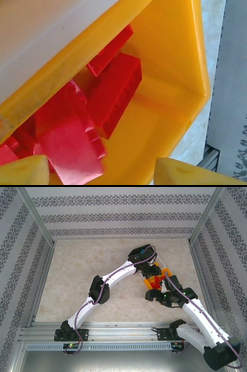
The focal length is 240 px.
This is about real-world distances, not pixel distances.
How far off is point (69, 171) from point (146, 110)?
8.4cm

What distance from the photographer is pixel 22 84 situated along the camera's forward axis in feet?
0.248

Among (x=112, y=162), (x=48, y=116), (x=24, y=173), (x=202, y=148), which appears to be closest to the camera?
(x=24, y=173)

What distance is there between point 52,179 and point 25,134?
0.175 feet

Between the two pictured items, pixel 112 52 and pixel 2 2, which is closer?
pixel 2 2

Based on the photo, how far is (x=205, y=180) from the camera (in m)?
0.076

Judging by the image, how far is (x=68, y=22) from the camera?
8.1 centimetres

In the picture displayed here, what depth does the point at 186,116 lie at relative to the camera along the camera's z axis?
184 mm

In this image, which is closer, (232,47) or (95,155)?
(95,155)

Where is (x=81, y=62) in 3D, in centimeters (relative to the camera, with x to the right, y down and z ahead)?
(-1.6, -1.1, 9.0)

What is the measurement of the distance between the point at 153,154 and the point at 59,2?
0.124 m

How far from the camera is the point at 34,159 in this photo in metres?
0.084

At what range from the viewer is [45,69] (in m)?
0.080

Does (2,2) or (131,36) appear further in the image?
(131,36)

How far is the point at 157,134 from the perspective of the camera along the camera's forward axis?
18.1 centimetres

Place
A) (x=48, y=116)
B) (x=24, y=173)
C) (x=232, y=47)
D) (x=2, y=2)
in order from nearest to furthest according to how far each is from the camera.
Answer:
(x=24, y=173) < (x=2, y=2) < (x=48, y=116) < (x=232, y=47)

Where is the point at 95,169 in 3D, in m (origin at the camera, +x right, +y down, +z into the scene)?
(-0.017, 0.046, 0.144)

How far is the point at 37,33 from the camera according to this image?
0.076 metres

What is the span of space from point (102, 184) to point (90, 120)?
5.5cm

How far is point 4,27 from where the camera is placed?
0.088 metres

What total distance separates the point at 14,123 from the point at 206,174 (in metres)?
0.064

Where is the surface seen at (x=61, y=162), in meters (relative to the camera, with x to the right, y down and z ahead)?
(-0.036, 0.040, 0.135)

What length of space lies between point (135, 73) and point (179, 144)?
22.1cm
